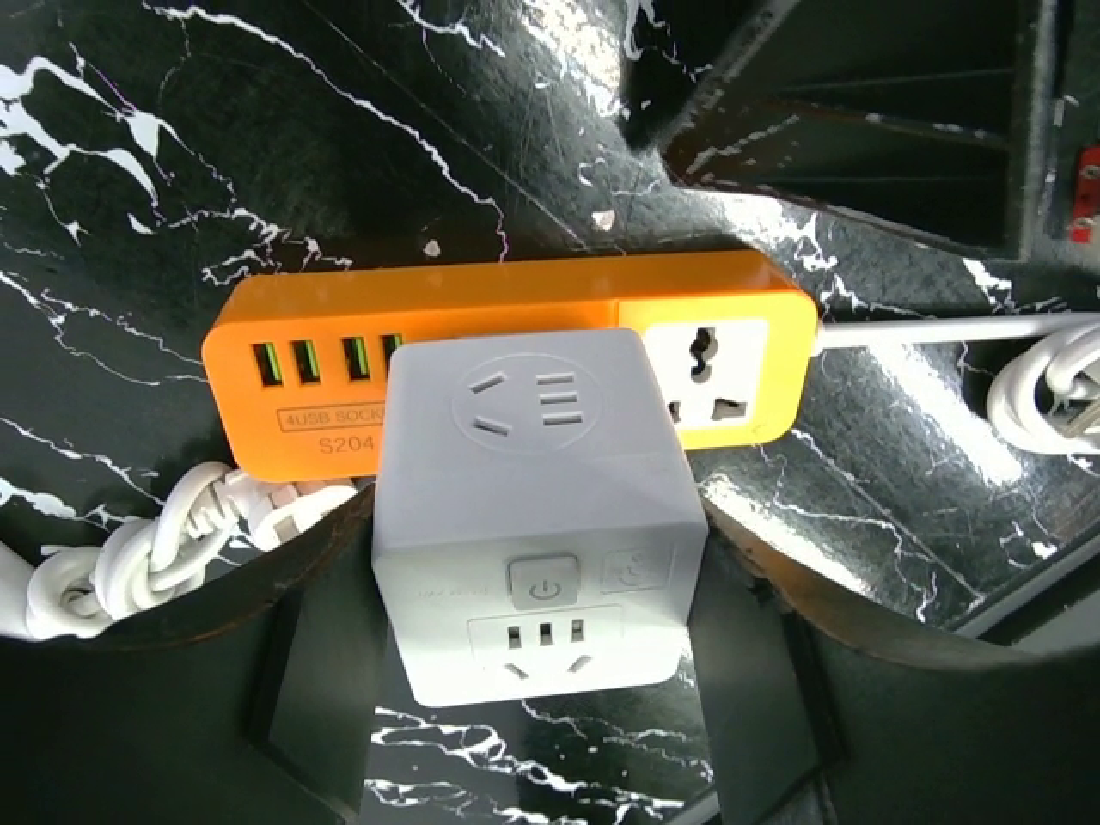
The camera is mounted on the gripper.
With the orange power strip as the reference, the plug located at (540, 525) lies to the right in the picture.
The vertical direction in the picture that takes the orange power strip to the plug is down.
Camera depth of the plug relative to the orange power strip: closer.
